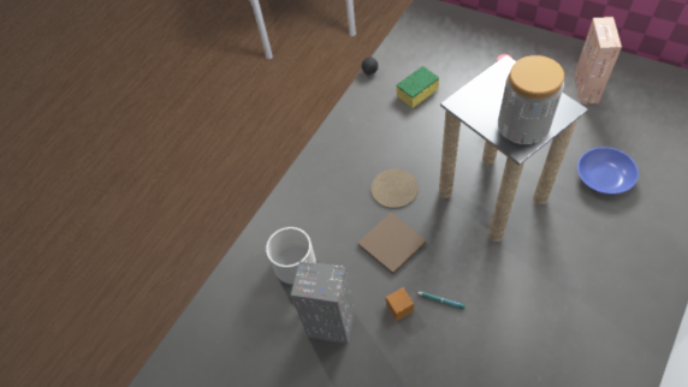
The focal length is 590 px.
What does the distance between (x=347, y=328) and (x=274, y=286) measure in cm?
19.8

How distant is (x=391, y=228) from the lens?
1.23m

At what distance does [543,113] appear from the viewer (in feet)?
3.01

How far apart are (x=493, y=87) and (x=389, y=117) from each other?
15.18 inches

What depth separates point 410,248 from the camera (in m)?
1.20

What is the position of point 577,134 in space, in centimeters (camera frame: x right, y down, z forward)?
(52.0, -13.1, 133.2)

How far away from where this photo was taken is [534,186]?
4.152ft

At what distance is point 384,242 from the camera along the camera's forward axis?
1.21m

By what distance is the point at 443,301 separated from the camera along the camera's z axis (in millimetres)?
1130

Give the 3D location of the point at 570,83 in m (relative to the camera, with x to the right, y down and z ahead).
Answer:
(0.533, -0.258, 1.416)

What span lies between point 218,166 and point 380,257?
1.25 m

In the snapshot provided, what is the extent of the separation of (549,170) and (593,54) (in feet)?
1.04

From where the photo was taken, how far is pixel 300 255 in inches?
48.01

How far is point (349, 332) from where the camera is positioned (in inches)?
43.53

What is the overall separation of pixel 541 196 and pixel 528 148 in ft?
0.89

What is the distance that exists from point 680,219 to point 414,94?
0.61 metres

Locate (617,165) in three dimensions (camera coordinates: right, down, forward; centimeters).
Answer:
(57.9, -5.9, 126.7)

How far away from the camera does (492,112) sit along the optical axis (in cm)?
102.8
